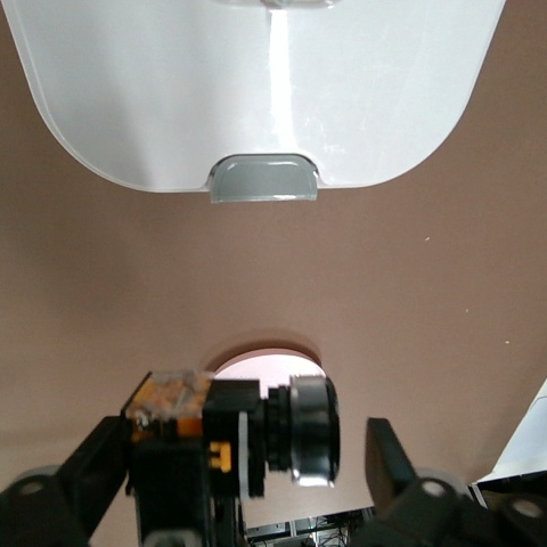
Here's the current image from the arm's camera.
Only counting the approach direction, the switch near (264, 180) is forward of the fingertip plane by 10 centimeters.
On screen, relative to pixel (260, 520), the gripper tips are higher.
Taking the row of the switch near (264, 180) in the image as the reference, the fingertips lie below it.
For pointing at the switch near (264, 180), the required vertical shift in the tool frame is up.
